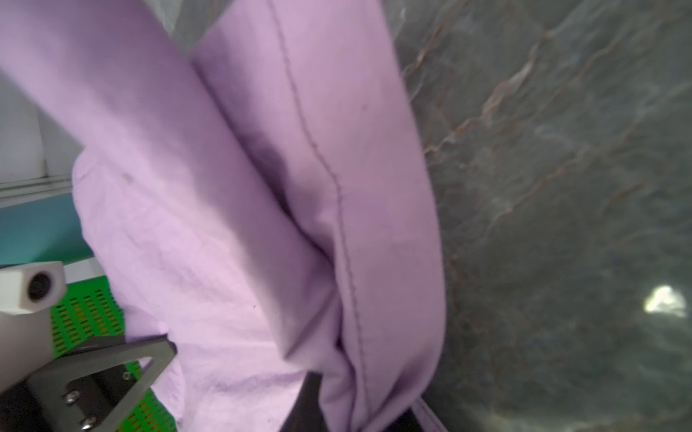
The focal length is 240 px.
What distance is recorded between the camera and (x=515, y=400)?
0.073 metres

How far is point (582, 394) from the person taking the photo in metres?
0.063

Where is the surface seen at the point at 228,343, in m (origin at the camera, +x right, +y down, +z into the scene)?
(-0.058, 0.061, 0.121)

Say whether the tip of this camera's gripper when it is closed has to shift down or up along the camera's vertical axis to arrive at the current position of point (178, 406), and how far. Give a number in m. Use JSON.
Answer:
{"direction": "down", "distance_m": 0.089}

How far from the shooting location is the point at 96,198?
0.148 m

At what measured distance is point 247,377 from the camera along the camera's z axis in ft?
0.393

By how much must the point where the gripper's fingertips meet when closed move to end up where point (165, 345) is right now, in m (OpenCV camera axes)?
(-0.134, 0.041, 0.085)

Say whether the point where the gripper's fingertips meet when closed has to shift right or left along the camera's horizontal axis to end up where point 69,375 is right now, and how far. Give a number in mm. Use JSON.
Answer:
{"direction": "left", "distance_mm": 187}

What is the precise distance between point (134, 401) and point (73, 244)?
30.6 cm

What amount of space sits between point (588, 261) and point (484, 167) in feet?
0.098

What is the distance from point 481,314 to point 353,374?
42 mm

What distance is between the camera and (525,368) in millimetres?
69

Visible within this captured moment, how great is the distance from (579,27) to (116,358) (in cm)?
28.1

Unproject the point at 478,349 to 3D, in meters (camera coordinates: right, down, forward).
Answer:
(0.042, 0.040, 0.076)

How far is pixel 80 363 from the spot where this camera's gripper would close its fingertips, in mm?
200

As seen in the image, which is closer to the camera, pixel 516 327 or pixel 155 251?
pixel 516 327

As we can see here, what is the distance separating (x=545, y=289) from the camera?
0.201 feet

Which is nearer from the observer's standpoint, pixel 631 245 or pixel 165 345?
pixel 631 245

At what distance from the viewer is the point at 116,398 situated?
174 millimetres

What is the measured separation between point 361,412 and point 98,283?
467 millimetres

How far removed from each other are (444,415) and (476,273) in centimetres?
5.8

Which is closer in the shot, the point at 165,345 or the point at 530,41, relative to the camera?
the point at 530,41

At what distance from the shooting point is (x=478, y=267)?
69 mm

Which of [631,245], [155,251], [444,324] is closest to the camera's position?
[631,245]

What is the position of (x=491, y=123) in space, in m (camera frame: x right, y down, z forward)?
(0.035, -0.020, 0.059)

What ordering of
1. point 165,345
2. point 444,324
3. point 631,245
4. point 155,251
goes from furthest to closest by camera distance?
point 165,345 → point 155,251 → point 444,324 → point 631,245

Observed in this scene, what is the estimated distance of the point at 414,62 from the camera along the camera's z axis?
0.210ft
